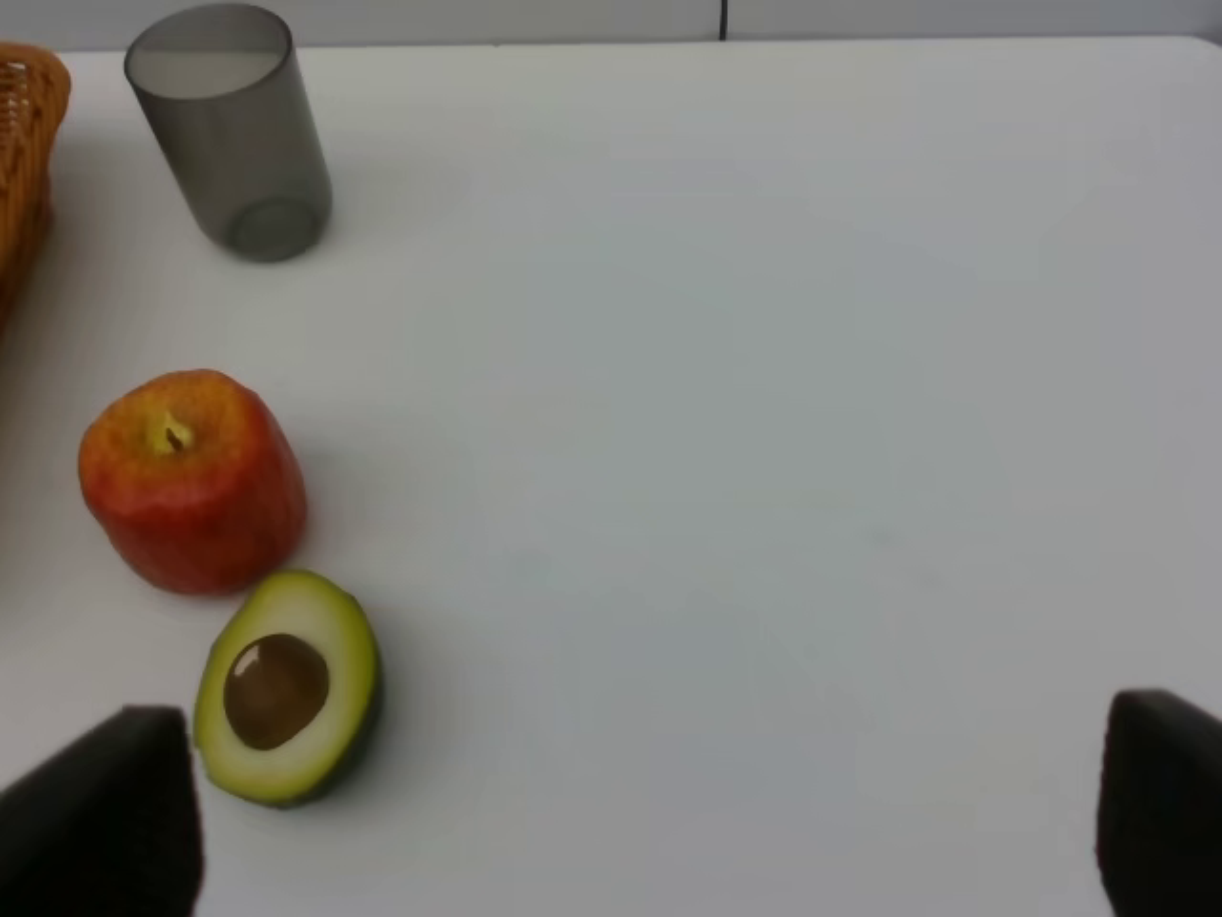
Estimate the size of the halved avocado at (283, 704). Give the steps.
True size ≈ 7.6 cm
Opposite edges: (241, 798), (338, 586)
Size in the image = √((338 − 241)² + (798 − 586)²) = 233 px
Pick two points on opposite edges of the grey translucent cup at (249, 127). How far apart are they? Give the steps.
True size ≈ 6.7 cm
Opposite edges: (170, 166), (306, 100)
Size in the image = √((306 − 170)² + (166 − 100)²) = 151 px
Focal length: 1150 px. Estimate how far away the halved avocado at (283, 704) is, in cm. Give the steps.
Depth = focal length × true size ÷ size in the image = 1150 × 7.6 ÷ 233 = 37.5 cm
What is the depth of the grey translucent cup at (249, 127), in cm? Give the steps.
Depth = focal length × true size ÷ size in the image = 1150 × 6.7 ÷ 151 = 51.0 cm
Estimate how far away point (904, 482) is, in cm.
47.1
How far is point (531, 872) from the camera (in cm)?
37.8
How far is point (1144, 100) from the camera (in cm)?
63.1
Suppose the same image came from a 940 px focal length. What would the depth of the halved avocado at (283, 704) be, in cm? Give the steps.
Depth = focal length × true size ÷ size in the image = 940 × 7.6 ÷ 233 = 30.7 cm
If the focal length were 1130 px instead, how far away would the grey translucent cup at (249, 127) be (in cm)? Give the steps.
Depth = focal length × true size ÷ size in the image = 1130 × 6.7 ÷ 151 = 50.1 cm
